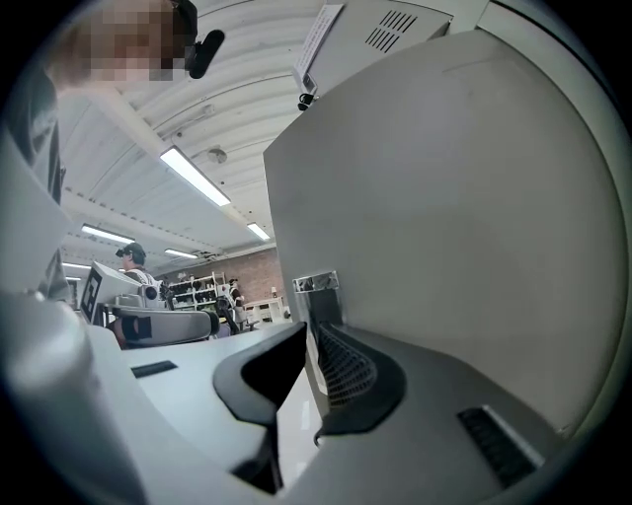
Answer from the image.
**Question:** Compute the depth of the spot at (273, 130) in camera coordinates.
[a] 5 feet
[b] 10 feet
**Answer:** a

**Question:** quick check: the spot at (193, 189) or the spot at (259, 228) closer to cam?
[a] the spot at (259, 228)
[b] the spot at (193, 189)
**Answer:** b

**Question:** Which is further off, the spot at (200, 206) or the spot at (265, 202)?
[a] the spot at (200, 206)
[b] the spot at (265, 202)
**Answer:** b

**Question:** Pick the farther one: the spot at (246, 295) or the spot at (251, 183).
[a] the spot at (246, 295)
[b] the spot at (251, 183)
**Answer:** a

